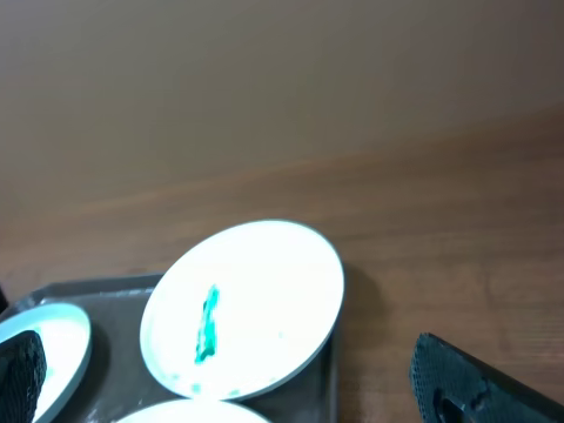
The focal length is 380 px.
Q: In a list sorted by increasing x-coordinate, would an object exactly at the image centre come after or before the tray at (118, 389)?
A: after
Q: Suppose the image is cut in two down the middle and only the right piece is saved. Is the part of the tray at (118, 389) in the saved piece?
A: no
